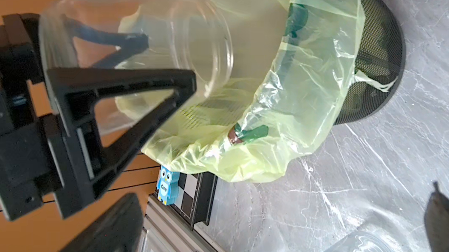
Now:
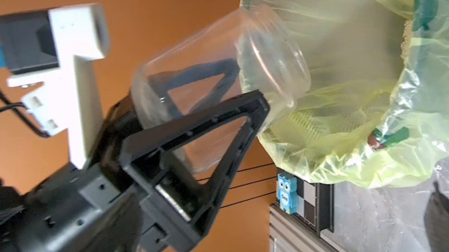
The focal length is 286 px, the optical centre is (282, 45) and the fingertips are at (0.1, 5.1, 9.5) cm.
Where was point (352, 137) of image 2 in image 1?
[223, 130]
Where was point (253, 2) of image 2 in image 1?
out of view
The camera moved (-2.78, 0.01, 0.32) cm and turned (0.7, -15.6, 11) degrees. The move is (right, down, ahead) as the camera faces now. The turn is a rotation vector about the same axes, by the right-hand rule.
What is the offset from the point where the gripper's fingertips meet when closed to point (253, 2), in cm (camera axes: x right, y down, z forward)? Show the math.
In image 1: out of view, so can't triangulate
Estimated depth ≈ 34.1 cm
Right of the camera ≈ -3.5 cm
Down from the camera ≈ -4.8 cm
From the fingertips = (right, down, depth) − fingertips = (-3.5, -4.8, 34.1) − (0.1, 5.1, 9.5) = (-3.6, -9.9, 24.6) cm
Is that point where the fingertips would close? no
